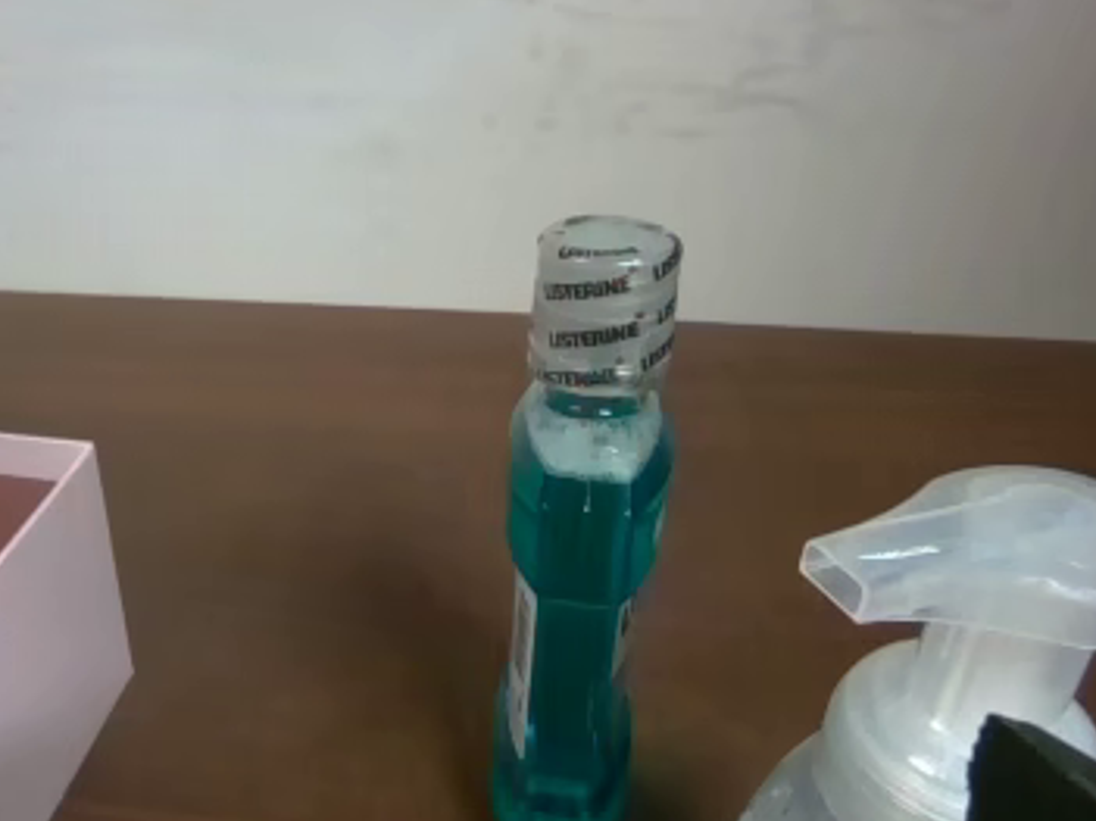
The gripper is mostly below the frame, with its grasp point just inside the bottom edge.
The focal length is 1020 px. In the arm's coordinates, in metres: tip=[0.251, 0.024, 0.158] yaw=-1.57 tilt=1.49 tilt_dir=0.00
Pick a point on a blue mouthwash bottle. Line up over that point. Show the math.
Blue mouthwash bottle: at (588, 426)
Spot straight below the gripper: below the image
Offset right in the image ≈ 0.039 m
Offset up in the image ≈ 0.124 m
Image right, in the arm's axes = (cos(yaw), sin(yaw)) = (cos(-1.57), sin(-1.57)) = (0.001, -1.000)
Image up, in the arm's axes = (-sin(yaw), cos(yaw)) = (1.000, 0.001)
Move = offset right · image right + offset up · image up = 0.039 · (0.001, -1.000) + 0.124 · (1.000, 0.001) = (0.124, -0.039) m
New position = tip + move = (0.251, 0.024) + (0.124, -0.039) = (0.375, -0.015) m
Length of the move = √(0.124² + (-0.039)²) = 0.130 m
Lined up already (within 0.02 m)? 0.130 ≥ 0.02, so no
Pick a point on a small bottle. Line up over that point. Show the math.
Small bottle: at (1019, 560)
Spot straight below the gripper: below the image
Offset right in the image ≈ 0.084 m
Offset up in the image ≈ 0.047 m
Image right, in the arm's axes = (cos(yaw), sin(yaw)) = (cos(-1.57), sin(-1.57)) = (0.001, -1.000)
Image up, in the arm's axes = (-sin(yaw), cos(yaw)) = (1.000, 0.001)
Move = offset right · image right + offset up · image up = 0.084 · (0.001, -1.000) + 0.047 · (1.000, 0.001) = (0.047, -0.084) m
New position = tip + move = (0.251, 0.024) + (0.047, -0.084) = (0.298, -0.060) m
Length of the move = √(0.047² + (-0.084)²) = 0.096 m
Lined up already (within 0.02 m)? 0.096 ≥ 0.02, so no
